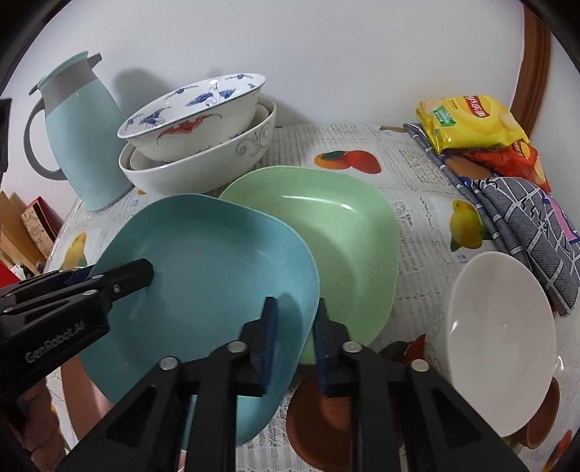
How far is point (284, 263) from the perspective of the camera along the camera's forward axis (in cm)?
13.2

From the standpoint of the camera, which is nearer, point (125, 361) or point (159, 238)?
point (125, 361)

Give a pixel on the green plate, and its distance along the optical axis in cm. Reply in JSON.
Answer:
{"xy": [337, 232], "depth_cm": 19.1}

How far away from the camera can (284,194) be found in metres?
0.195

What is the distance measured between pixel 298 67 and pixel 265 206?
0.245 meters

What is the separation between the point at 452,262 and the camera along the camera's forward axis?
0.172m

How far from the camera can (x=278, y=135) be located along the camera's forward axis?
0.303 metres

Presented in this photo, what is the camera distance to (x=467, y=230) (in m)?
0.188

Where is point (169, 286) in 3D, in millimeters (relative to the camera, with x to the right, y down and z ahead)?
(-85, 26, 134)

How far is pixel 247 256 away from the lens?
14.3cm

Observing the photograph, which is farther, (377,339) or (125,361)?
(377,339)

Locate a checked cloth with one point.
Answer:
[522, 225]

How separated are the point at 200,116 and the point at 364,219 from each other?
6.47 inches

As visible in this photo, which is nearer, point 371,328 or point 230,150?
point 371,328

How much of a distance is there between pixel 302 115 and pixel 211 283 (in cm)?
31.3

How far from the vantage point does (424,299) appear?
15.4 cm

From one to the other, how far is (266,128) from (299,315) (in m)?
0.174

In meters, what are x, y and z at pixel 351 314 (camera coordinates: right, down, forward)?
(0.041, 0.047, 0.151)

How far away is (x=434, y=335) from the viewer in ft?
0.323
